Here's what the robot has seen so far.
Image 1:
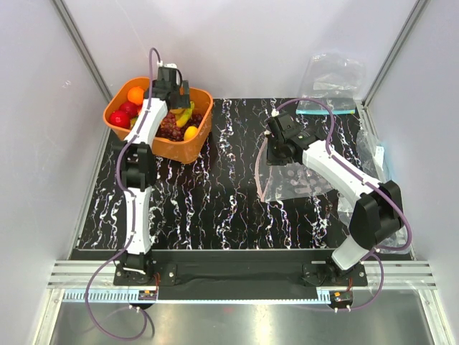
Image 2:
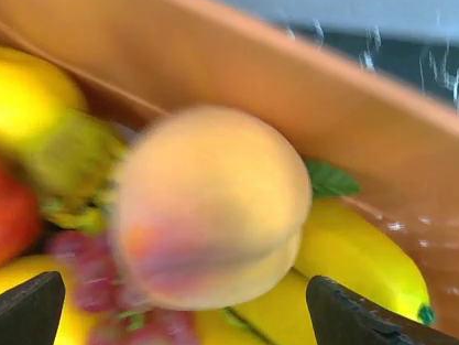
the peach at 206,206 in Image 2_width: 6.9 cm
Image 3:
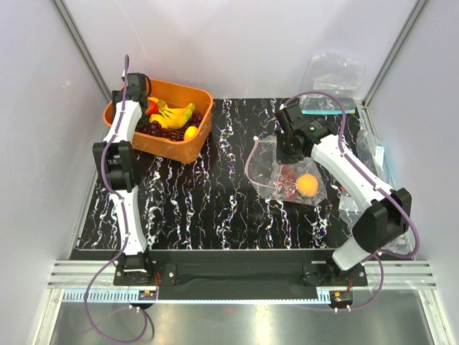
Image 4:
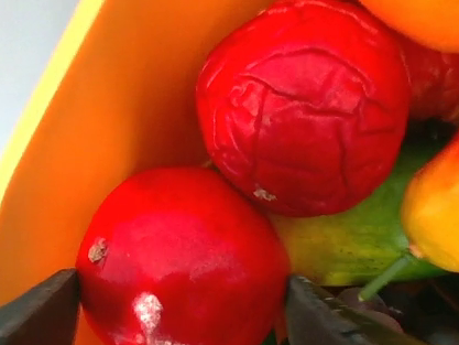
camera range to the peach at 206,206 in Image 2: 14.1 cm
